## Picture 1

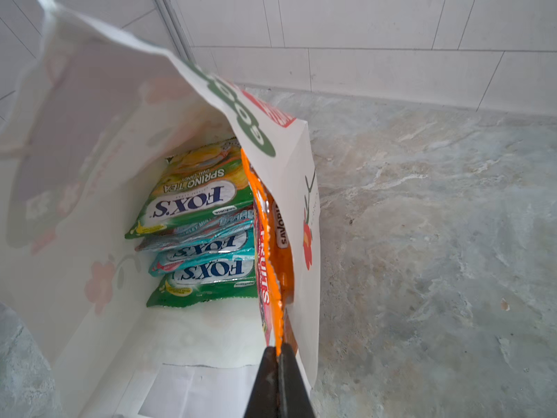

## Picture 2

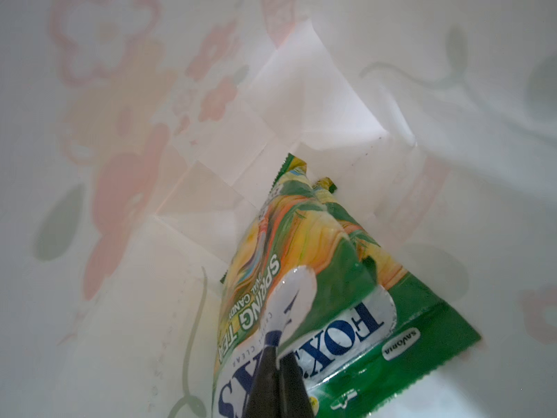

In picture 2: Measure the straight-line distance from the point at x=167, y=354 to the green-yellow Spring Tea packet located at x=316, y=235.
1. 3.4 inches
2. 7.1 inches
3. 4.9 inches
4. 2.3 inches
3
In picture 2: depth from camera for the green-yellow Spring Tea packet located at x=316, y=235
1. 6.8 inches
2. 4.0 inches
2
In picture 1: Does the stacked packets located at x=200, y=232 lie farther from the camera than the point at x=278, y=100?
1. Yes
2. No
2
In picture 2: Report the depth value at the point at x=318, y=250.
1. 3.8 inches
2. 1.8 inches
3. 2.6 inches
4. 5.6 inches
1
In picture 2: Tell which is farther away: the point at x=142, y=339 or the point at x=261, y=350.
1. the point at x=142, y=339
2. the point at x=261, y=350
1
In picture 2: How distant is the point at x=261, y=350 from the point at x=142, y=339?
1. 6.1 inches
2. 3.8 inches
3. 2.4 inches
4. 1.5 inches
2
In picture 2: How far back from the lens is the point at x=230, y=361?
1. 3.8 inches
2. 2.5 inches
1
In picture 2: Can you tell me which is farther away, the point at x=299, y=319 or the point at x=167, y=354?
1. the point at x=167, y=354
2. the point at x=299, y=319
1
